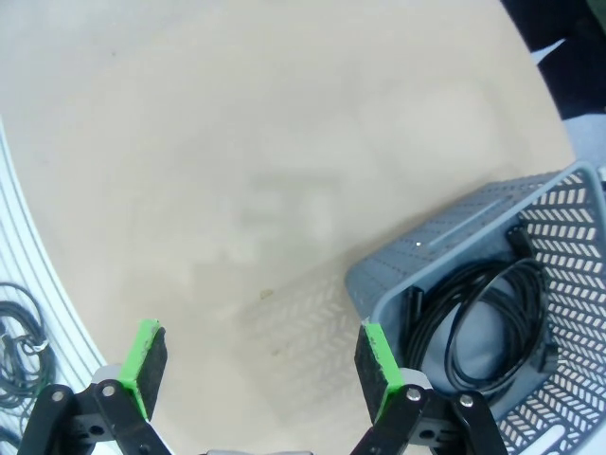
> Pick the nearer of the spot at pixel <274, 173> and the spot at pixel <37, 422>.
the spot at pixel <37, 422>
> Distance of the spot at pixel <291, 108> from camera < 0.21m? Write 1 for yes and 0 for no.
0
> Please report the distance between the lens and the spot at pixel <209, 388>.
0.315m
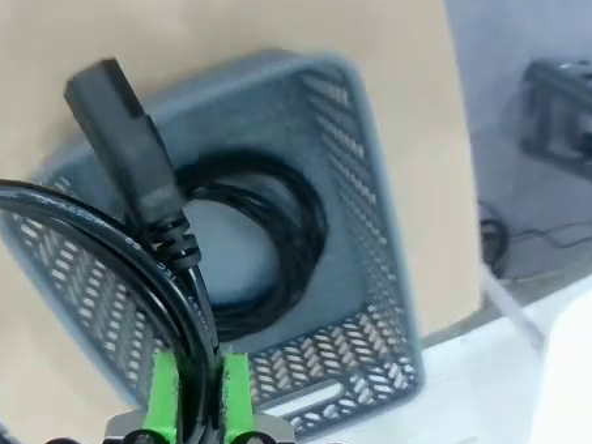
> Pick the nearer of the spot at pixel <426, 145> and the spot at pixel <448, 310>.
the spot at pixel <426, 145>
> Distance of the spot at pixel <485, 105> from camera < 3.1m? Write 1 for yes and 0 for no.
1
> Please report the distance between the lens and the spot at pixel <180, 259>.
0.127m
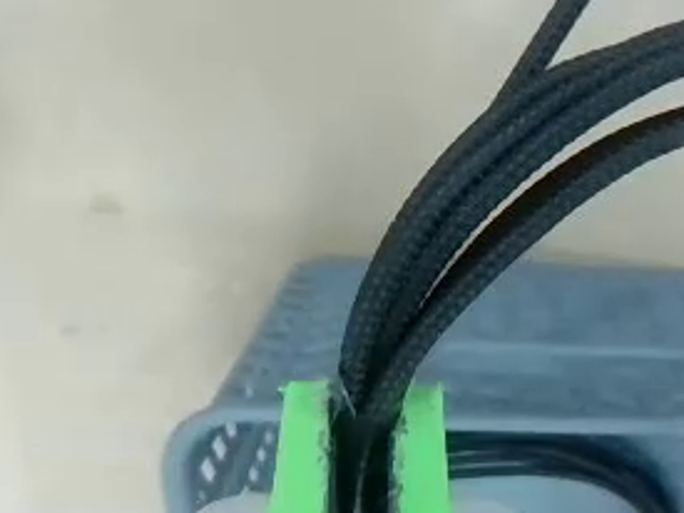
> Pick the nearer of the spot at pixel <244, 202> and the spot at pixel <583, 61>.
the spot at pixel <583, 61>
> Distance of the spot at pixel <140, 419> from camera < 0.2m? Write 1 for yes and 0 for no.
0
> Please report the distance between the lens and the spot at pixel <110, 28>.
0.319m
